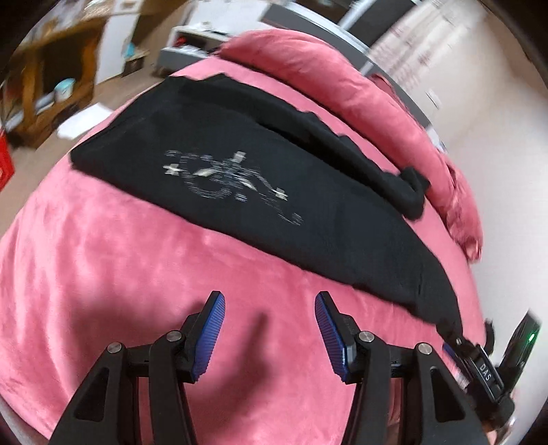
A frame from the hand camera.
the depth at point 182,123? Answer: 8.0 inches
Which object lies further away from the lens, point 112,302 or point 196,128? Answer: point 196,128
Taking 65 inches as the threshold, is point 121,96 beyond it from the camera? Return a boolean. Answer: false
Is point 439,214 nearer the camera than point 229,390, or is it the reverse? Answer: point 229,390
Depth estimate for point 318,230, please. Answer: 8.8 inches
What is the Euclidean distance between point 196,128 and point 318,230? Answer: 7.1 inches
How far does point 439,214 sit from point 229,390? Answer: 42.7 inches
